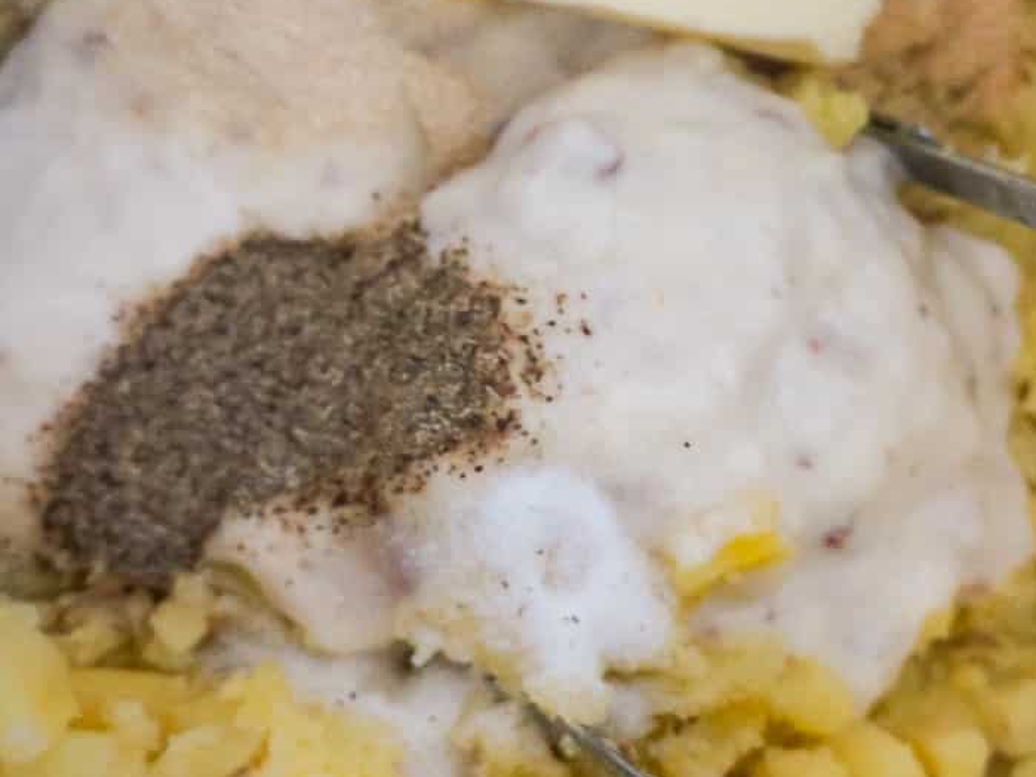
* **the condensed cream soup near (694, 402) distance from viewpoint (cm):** 32.6
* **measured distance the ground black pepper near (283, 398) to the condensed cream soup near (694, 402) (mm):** 49
